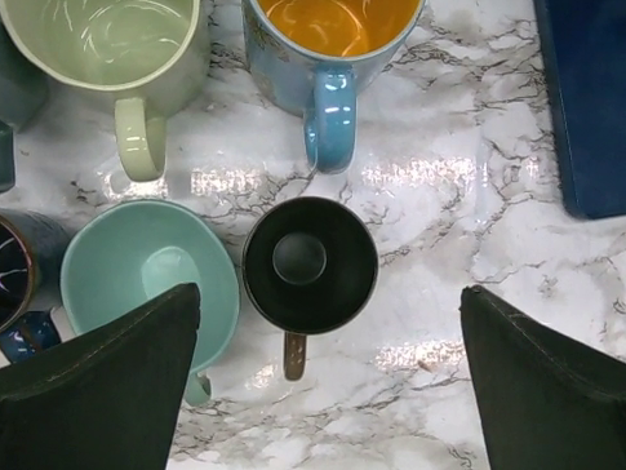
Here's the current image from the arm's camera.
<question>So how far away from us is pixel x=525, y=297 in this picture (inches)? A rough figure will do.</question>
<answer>14</answer>
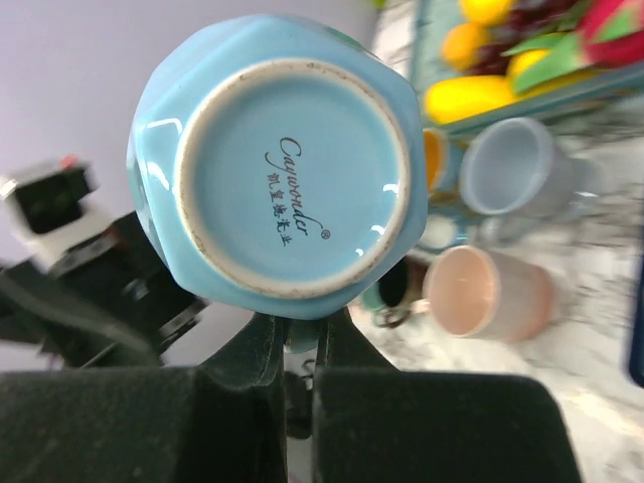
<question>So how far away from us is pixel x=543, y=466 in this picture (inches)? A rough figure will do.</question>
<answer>1</answer>
